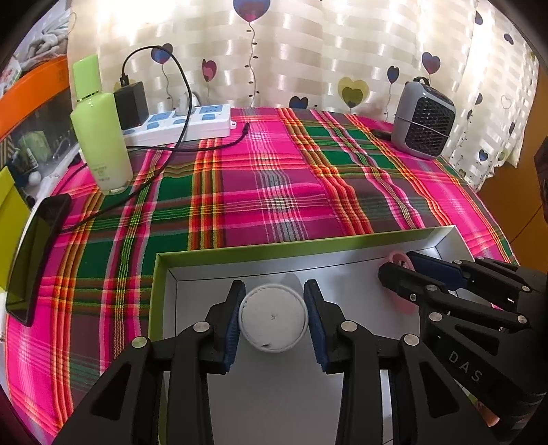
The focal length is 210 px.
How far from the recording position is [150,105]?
33.2cm

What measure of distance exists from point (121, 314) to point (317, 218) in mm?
173

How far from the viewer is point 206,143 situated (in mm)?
251

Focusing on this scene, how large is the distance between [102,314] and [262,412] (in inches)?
5.03

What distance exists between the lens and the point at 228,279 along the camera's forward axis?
0.14 m

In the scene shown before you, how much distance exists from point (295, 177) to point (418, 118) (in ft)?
0.79

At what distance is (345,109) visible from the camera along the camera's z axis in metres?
0.41

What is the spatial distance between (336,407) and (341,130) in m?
0.36

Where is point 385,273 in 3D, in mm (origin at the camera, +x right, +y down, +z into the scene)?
(78, 35, 130)

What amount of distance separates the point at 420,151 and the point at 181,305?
1.296 feet

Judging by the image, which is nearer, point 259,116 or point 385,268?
point 385,268

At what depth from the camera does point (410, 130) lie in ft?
0.86

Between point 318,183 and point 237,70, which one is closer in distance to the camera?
point 318,183

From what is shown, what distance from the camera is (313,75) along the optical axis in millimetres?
344

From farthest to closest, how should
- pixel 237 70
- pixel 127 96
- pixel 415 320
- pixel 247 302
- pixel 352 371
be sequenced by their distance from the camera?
pixel 237 70
pixel 127 96
pixel 415 320
pixel 247 302
pixel 352 371

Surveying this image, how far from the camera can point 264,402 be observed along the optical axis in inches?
3.41

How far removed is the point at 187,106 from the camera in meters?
0.26

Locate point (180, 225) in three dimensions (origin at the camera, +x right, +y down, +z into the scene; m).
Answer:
(-0.077, 0.002, 0.162)

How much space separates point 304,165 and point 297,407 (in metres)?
0.23

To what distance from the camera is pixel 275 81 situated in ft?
1.11

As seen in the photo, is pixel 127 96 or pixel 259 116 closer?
pixel 127 96

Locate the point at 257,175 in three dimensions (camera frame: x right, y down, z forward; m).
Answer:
(-0.017, -0.048, 0.211)

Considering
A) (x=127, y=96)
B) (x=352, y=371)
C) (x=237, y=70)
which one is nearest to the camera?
(x=352, y=371)
